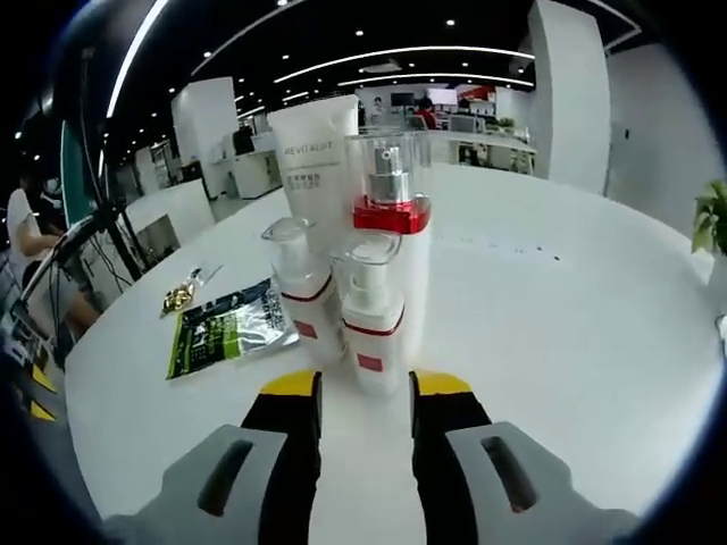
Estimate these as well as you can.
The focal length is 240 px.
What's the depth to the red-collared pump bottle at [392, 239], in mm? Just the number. 112
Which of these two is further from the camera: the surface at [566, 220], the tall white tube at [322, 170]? surface at [566, 220]
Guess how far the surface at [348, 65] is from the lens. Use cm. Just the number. 423.2
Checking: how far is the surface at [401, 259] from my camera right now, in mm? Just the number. 117
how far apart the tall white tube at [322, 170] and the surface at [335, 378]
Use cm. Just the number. 15.0
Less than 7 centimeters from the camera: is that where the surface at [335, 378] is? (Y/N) N
